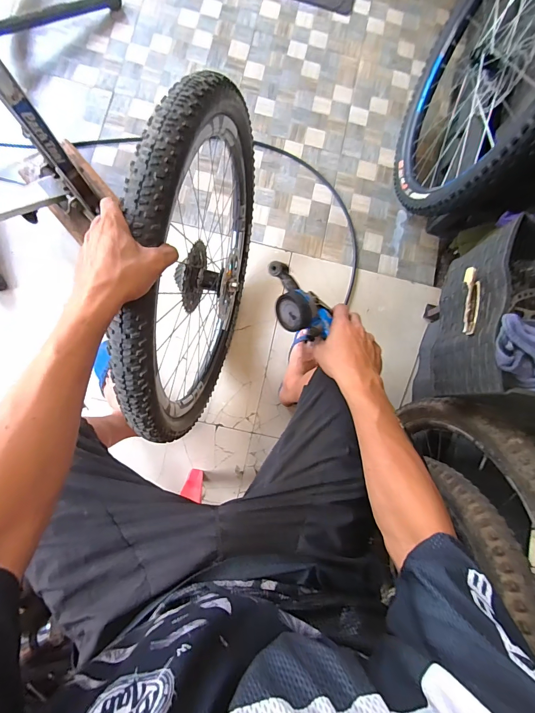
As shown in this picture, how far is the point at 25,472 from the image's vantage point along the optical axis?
11.31 inches

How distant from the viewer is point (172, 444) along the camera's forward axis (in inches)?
39.57

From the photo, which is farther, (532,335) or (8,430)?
(532,335)

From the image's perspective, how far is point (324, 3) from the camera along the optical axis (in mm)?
1264

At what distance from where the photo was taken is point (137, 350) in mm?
434

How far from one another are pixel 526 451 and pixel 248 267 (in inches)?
31.98

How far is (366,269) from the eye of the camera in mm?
1159

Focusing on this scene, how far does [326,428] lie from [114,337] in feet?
1.086

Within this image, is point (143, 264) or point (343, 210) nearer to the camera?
point (143, 264)

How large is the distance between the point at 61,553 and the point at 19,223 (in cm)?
101.7

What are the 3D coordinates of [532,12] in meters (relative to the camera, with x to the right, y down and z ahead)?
(0.601, -0.780, 0.774)

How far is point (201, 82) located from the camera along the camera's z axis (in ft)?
1.526

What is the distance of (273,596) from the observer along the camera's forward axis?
442mm

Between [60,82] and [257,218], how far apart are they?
76.8 cm

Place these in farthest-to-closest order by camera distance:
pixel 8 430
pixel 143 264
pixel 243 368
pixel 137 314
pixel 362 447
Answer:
pixel 243 368
pixel 362 447
pixel 137 314
pixel 143 264
pixel 8 430

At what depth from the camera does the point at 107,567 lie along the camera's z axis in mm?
454

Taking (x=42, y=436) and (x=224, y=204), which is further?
(x=224, y=204)

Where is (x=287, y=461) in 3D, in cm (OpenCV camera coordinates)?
(3.1, 16.9, 54.6)

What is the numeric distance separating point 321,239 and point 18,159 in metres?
0.984

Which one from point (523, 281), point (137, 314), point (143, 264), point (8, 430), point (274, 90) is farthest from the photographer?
point (274, 90)

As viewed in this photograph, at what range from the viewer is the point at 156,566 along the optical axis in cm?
44.6

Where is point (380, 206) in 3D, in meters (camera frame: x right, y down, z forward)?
(0.391, -0.516, 1.177)

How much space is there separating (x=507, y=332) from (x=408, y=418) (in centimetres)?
38.6
